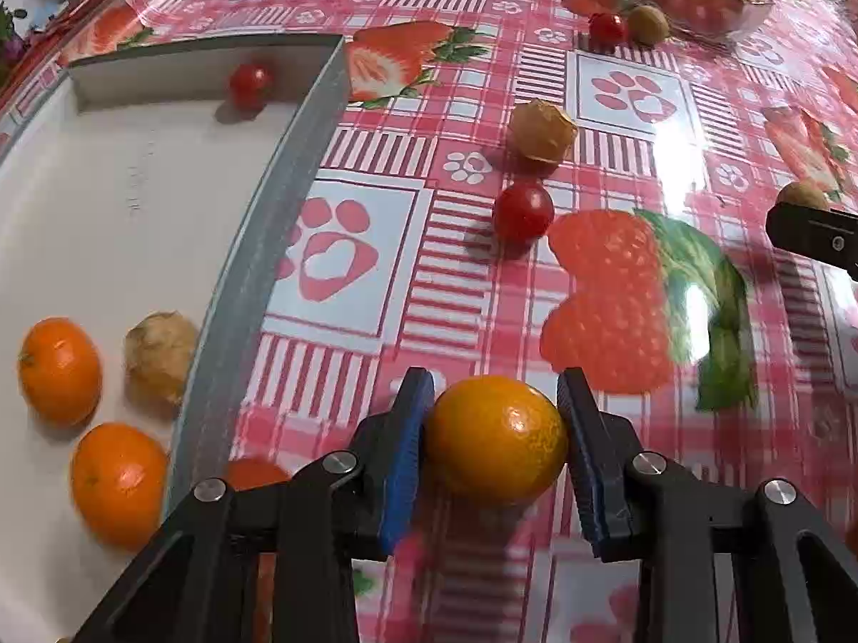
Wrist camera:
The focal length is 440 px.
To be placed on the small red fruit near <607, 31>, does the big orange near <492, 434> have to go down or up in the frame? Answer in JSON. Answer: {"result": "up"}
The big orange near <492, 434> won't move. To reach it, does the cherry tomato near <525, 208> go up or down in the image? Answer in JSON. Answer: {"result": "down"}
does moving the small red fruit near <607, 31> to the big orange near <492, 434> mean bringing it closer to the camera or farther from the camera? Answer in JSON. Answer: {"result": "closer"}
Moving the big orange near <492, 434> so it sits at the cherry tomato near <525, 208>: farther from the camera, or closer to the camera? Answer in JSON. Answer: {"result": "farther"}
